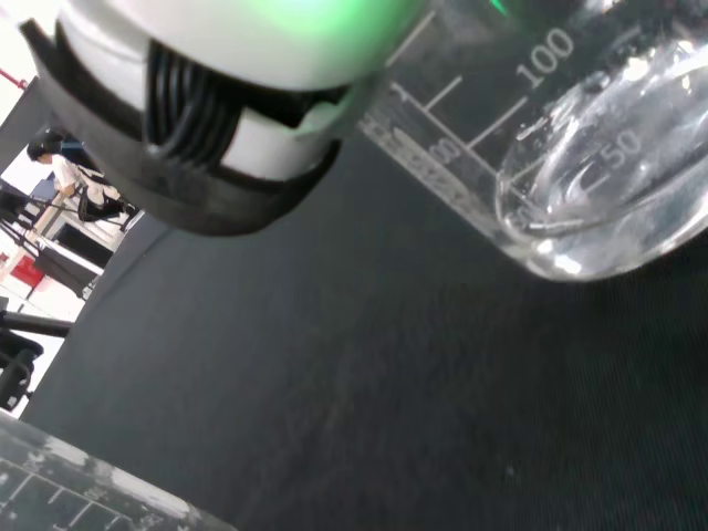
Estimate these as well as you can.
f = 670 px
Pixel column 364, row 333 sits 20.0 centimeters from the camera.
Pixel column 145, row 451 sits 28.7 centimeters from the camera.
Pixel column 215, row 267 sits 38.2 centimeters from the camera.
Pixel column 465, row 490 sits 13.1 centimeters from the camera.
